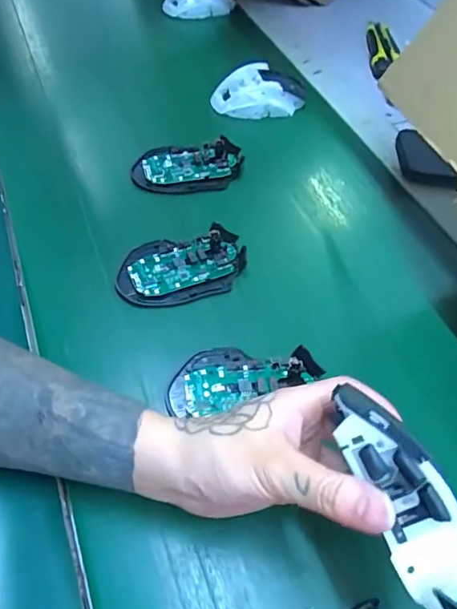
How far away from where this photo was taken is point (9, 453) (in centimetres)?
28.9

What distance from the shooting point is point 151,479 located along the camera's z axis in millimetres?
268

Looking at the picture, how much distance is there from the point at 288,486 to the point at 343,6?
846 millimetres

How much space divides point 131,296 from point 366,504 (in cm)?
26.1

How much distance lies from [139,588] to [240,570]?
64 mm

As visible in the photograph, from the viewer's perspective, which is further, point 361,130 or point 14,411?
point 361,130

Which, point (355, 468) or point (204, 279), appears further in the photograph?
point (204, 279)

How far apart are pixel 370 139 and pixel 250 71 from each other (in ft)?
0.54

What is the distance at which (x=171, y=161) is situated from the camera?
1.702 feet

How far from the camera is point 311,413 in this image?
276mm

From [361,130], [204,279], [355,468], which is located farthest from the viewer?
[361,130]

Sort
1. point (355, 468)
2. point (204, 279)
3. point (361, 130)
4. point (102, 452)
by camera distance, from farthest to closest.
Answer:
point (361, 130)
point (204, 279)
point (102, 452)
point (355, 468)

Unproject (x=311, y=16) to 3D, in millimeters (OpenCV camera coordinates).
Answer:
(133, -470, 814)

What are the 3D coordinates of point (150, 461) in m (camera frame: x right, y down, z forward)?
(-0.043, 0.086, 0.263)

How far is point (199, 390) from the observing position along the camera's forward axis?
14.38 inches

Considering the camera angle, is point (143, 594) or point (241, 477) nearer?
point (241, 477)

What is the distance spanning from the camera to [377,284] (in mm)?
651

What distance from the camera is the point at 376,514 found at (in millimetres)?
214

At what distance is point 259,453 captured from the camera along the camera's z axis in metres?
0.25

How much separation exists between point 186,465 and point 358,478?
0.09 m

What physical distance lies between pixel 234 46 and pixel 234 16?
0.07 meters

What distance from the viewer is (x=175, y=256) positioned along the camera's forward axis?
439 millimetres

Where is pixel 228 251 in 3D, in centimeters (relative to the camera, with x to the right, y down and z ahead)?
(-0.1, -4.9, 45.0)
